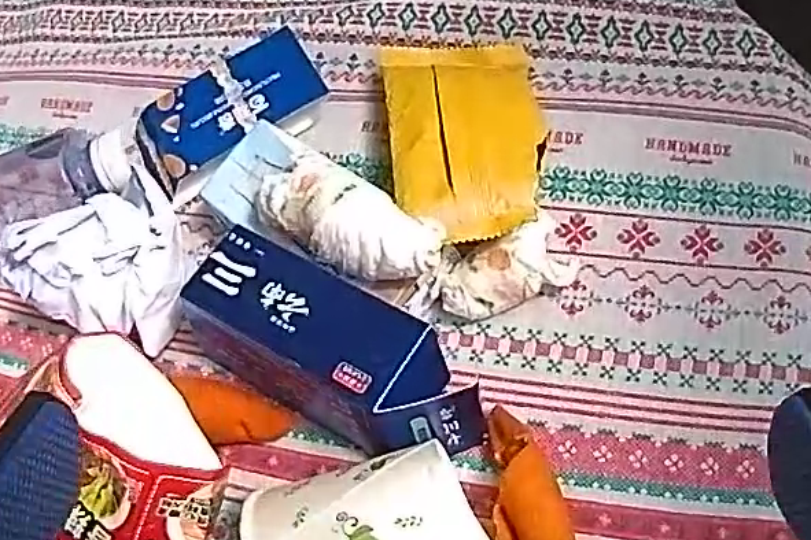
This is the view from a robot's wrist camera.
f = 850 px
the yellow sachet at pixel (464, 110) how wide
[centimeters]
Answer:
7.1cm
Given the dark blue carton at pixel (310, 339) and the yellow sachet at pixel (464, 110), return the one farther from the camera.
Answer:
the yellow sachet
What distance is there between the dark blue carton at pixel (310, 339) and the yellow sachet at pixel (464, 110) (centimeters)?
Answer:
13.1cm
